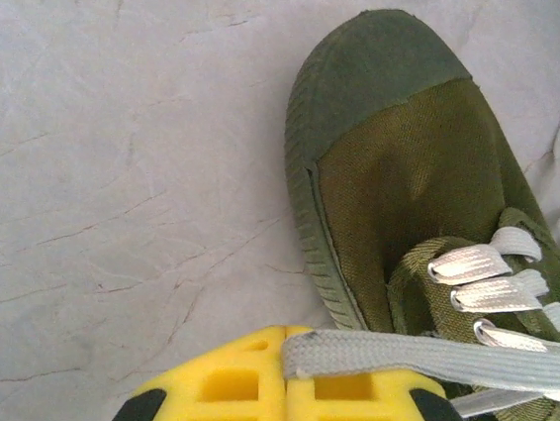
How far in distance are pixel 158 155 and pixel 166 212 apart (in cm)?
2.2

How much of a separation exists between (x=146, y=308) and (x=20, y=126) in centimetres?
7.4

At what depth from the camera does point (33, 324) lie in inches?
4.79

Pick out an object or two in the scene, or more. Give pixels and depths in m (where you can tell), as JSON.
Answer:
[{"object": "pale lace", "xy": [437, 357]}, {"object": "olive shoe", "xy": [408, 180], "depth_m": 0.139}]

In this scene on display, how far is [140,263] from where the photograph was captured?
0.445ft

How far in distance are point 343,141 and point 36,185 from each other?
0.337ft

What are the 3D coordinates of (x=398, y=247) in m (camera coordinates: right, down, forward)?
(0.042, 0.013, 0.138)

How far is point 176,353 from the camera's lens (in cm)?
13.6

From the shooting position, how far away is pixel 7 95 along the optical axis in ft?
0.419

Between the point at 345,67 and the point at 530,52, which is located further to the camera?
the point at 530,52

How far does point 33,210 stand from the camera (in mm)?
126

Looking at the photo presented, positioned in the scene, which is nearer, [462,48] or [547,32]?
[462,48]

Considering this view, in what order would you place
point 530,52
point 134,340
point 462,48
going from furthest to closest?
point 530,52
point 462,48
point 134,340

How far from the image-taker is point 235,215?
0.495ft

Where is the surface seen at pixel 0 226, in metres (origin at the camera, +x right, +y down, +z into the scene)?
(-0.088, 0.005, 0.122)

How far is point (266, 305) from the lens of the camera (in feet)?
0.493

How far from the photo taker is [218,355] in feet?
0.251

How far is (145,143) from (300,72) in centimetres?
6.6
